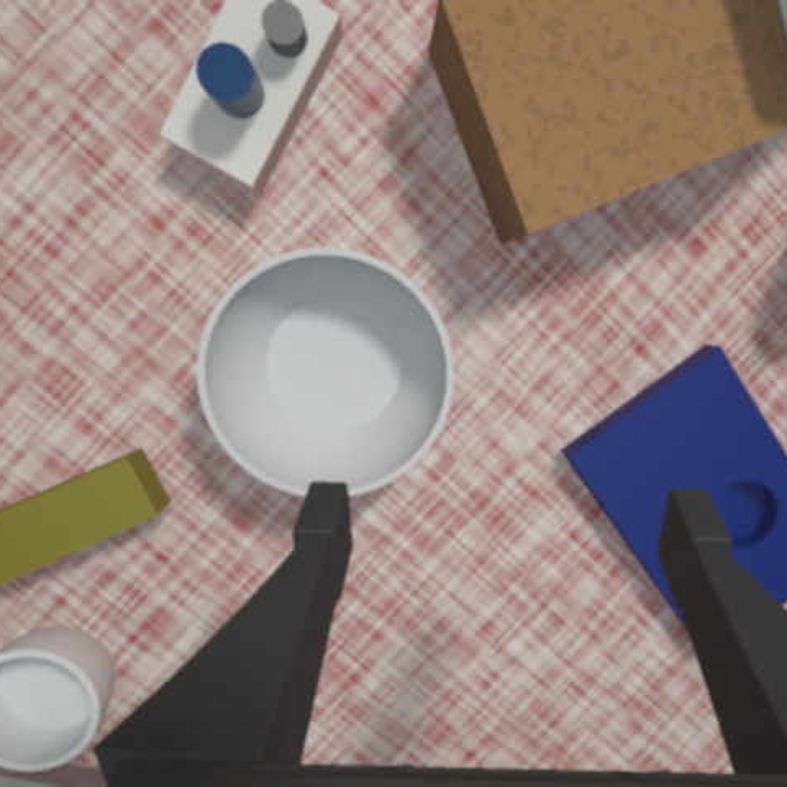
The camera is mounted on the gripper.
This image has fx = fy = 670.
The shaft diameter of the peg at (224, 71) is 0.018 meters.
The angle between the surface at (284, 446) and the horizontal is 61 degrees.
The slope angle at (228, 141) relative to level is 0 degrees.
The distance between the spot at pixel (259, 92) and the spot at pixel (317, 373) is 0.101 meters.
